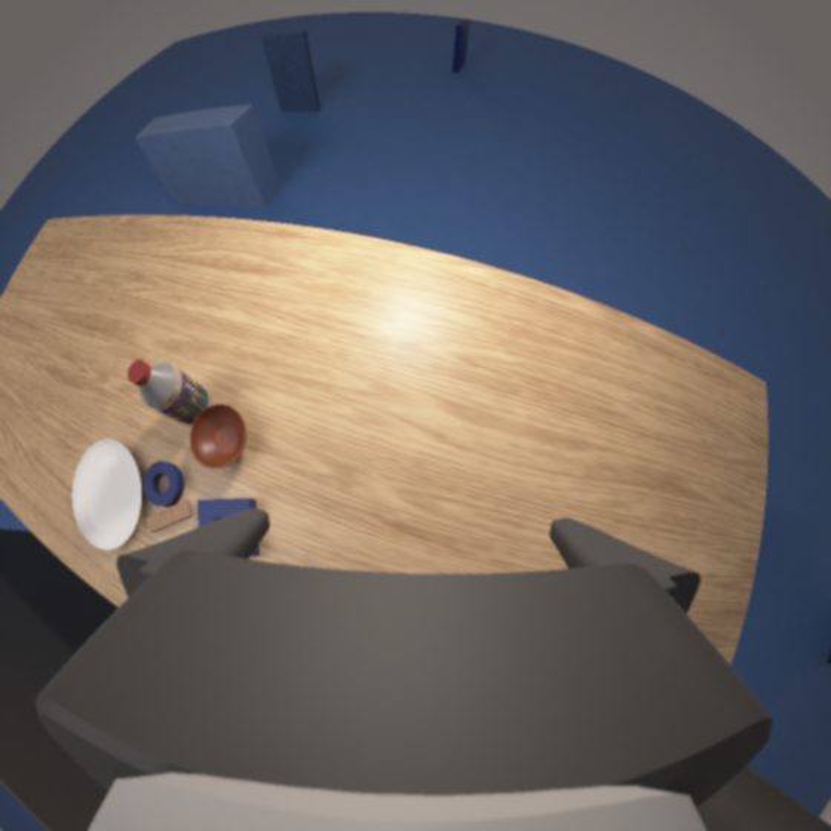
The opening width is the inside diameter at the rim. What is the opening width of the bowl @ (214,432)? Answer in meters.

0.086

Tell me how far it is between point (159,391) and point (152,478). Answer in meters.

0.157

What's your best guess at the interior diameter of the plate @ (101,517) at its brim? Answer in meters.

0.174

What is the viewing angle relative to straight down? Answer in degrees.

15

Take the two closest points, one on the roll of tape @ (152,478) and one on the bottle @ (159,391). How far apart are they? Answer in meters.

0.061

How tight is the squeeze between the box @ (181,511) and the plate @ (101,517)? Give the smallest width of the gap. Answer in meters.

0.013

